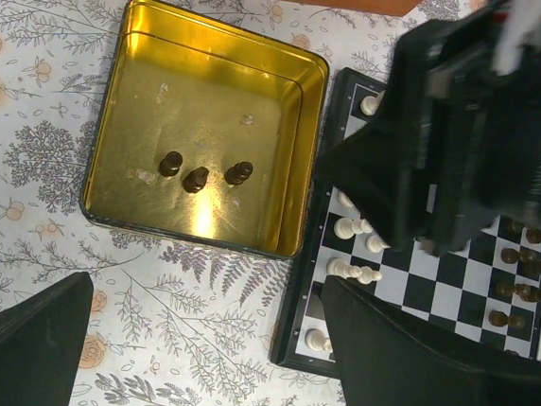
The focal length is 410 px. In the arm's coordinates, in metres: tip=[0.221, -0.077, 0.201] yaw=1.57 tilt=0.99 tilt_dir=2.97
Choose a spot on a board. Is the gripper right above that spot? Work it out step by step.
Board: pixel (439, 289)
Where the gripper would land: (152, 275)
Offset right in the picture ≈ 0.272 m
Offset up in the picture ≈ -0.012 m
Picture right, in the arm's axes = (cos(yaw), sin(yaw)) = (cos(1.57), sin(1.57)) = (0.001, 1.000)
Picture up, in the arm's axes = (-sin(yaw), cos(yaw)) = (-1.000, 0.001)
Move = offset right · picture right + offset up · picture up = 0.272 · (0.001, 1.000) + (-0.012) · (-1.000, 0.001) = (0.012, 0.272) m
Goal = tip + move = (0.221, -0.077) + (0.012, 0.272) = (0.233, 0.195) m
Distance to move = √(0.012² + 0.272²) = 0.272 m
Lined up (within 0.02 m)? 0.272 ≥ 0.02, so no
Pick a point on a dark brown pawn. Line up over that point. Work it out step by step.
Dark brown pawn: pixel (238, 172)
Where the gripper would land: (152, 275)
Offset right in the picture ≈ 0.065 m
Offset up in the picture ≈ 0.084 m
Picture right, in the arm's axes = (cos(yaw), sin(yaw)) = (cos(1.57), sin(1.57)) = (0.001, 1.000)
Picture up, in the arm's axes = (-sin(yaw), cos(yaw)) = (-1.000, 0.001)
Move = offset right · picture right + offset up · picture up = 0.065 · (0.001, 1.000) + 0.084 · (-1.000, 0.001) = (-0.084, 0.065) m
Goal = tip + move = (0.221, -0.077) + (-0.084, 0.065) = (0.137, -0.012) m
Distance to move = √((-0.084)² + 0.065²) = 0.106 m
Lined up already (within 0.02 m)? 0.106 ≥ 0.02, so no
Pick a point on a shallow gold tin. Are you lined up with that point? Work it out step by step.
Shallow gold tin: pixel (217, 89)
Where the gripper would land: (152, 275)
Offset right in the picture ≈ 0.053 m
Offset up in the picture ≈ 0.164 m
Picture right, in the arm's axes = (cos(yaw), sin(yaw)) = (cos(1.57), sin(1.57)) = (0.001, 1.000)
Picture up, in the arm's axes = (-sin(yaw), cos(yaw)) = (-1.000, 0.001)
Move = offset right · picture right + offset up · picture up = 0.053 · (0.001, 1.000) + 0.164 · (-1.000, 0.001) = (-0.164, 0.053) m
Goal = tip + move = (0.221, -0.077) + (-0.164, 0.053) = (0.057, -0.024) m
Distance to move = √((-0.164)² + 0.053²) = 0.172 m
Lined up (within 0.02 m)? 0.172 ≥ 0.02, so no
